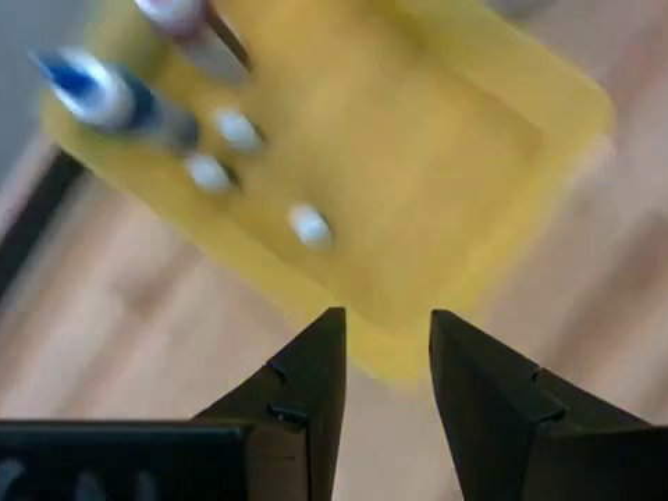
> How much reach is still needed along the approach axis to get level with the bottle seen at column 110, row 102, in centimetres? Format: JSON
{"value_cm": 12.5}
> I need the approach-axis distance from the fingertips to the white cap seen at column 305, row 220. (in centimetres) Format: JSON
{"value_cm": 15.6}
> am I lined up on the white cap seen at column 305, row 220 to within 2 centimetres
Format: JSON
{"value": false}
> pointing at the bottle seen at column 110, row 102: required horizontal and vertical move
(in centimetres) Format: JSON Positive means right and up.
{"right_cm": -12.5, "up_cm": 5.1}
